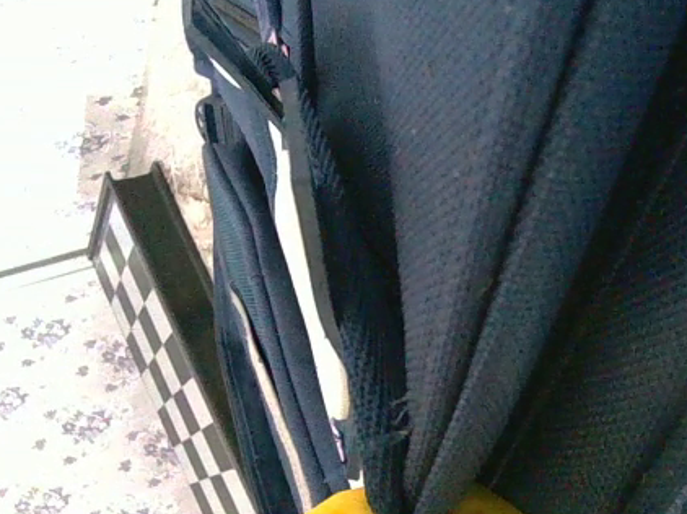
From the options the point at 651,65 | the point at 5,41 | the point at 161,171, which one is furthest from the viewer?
the point at 161,171

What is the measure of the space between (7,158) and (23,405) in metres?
0.26

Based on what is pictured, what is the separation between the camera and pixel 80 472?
66.8 centimetres

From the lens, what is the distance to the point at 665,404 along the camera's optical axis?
69mm

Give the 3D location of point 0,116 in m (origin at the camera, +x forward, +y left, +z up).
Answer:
(0.531, 0.270, 0.111)

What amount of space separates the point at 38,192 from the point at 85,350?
0.19m

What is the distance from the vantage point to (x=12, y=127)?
0.55 meters

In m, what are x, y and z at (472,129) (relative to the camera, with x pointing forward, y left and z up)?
(0.063, -0.013, 0.013)

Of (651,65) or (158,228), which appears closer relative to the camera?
(651,65)

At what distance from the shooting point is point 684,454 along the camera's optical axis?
6.9cm

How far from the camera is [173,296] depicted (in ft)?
1.71

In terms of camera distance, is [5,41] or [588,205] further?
[5,41]

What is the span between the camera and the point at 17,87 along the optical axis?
511mm

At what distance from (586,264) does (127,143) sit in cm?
62.7

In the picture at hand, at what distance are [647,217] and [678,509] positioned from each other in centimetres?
3.7

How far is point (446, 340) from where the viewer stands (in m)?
0.07

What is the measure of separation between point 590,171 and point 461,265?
1.6cm

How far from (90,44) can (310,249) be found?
0.49m

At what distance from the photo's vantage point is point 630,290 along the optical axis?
68mm

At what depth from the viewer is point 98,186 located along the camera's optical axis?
684 millimetres

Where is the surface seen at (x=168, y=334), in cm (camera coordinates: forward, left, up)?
(53.3, 14.3, -6.4)

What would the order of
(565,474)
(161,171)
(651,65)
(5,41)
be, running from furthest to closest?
(161,171), (5,41), (565,474), (651,65)

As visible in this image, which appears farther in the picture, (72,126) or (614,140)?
(72,126)
